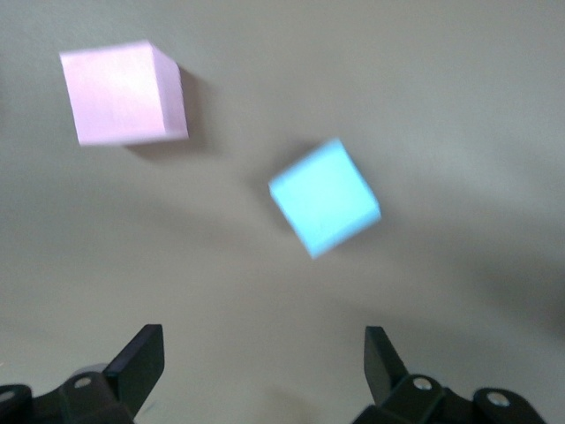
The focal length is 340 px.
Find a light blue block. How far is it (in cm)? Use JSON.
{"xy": [322, 194], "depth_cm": 23.9}
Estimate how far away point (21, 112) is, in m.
0.293
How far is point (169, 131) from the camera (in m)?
0.245
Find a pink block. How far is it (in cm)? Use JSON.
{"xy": [124, 88], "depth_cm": 22.9}
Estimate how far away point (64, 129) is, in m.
0.295
